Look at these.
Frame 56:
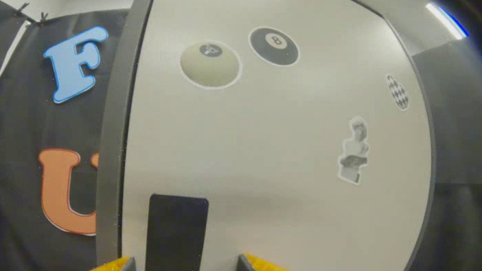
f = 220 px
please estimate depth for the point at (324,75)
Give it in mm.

197

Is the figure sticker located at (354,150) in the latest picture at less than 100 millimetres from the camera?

No.

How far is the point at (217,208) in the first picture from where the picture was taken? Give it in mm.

146

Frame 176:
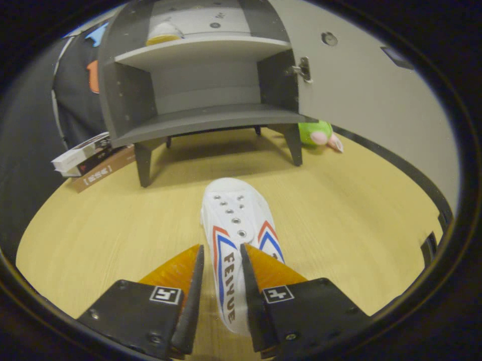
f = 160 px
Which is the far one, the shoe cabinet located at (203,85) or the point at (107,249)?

shoe cabinet located at (203,85)

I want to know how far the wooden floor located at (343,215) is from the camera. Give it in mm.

236

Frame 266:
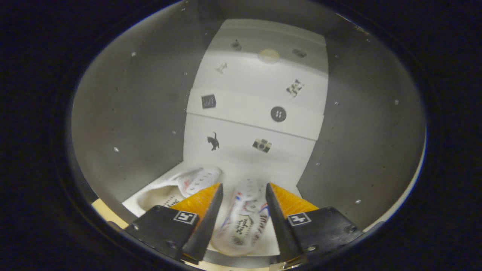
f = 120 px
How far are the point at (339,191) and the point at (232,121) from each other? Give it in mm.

280

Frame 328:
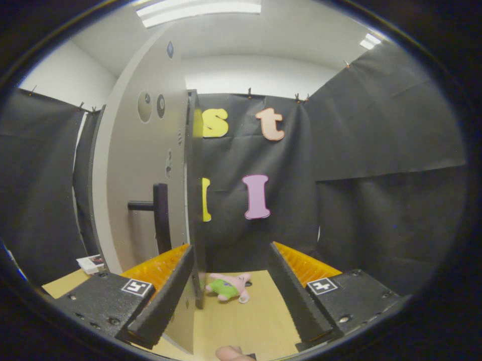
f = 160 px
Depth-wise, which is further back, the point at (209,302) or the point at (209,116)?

point at (209,116)

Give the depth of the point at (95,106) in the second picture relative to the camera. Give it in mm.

453

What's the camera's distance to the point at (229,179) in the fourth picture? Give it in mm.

1045

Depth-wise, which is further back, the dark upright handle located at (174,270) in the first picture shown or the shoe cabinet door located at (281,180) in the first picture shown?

shoe cabinet door

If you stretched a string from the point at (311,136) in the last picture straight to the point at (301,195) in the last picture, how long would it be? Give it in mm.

495

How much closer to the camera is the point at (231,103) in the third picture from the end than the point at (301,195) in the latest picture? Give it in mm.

628

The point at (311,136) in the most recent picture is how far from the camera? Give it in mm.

1105

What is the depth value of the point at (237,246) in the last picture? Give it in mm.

1022

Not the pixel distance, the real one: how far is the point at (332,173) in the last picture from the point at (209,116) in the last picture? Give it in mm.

919

